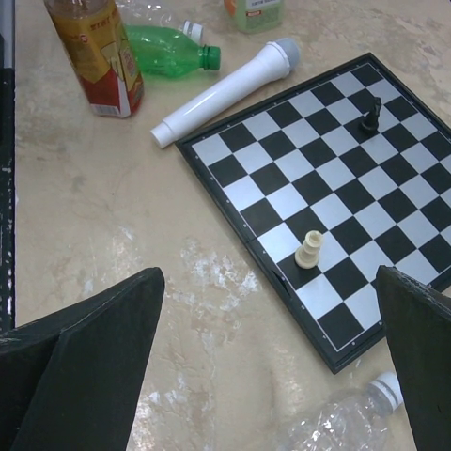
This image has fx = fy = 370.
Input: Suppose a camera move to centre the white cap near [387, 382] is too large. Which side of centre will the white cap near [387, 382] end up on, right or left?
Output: left
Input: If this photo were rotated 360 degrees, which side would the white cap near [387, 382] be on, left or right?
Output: right
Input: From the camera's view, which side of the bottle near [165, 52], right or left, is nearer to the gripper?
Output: right
